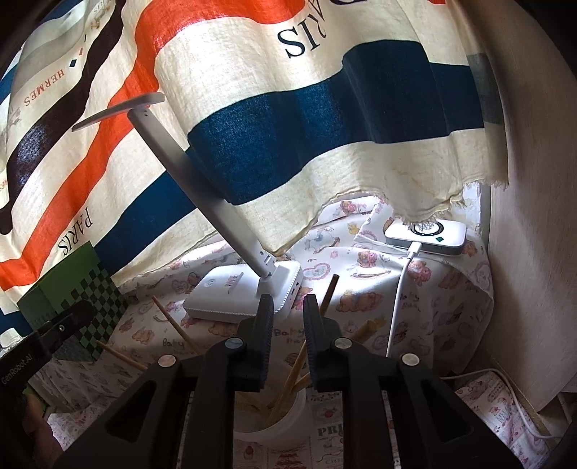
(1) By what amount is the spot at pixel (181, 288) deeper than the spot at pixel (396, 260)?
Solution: 9 centimeters
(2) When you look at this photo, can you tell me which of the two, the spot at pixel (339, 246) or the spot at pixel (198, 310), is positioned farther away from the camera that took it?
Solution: the spot at pixel (339, 246)
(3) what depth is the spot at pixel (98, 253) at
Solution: 28 centimeters
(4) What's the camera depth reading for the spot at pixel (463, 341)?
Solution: 24 centimeters
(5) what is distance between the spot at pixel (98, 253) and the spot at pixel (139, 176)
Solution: 17 centimeters
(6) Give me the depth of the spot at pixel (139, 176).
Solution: 23 centimeters
